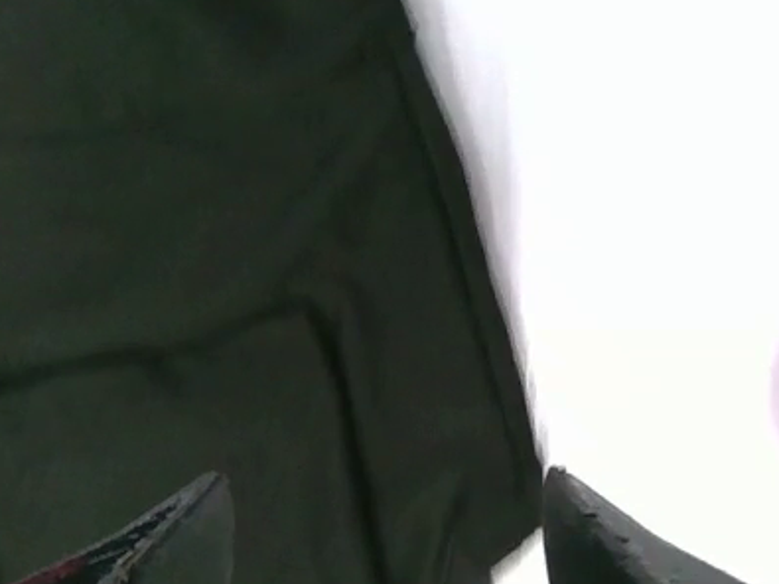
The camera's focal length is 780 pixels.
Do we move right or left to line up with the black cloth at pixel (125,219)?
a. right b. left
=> b
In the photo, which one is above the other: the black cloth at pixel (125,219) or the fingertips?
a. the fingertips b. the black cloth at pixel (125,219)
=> b
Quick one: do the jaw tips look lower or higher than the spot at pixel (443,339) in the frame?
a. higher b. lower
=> b
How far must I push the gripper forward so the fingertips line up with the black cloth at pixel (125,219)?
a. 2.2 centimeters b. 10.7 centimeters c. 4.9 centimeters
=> b
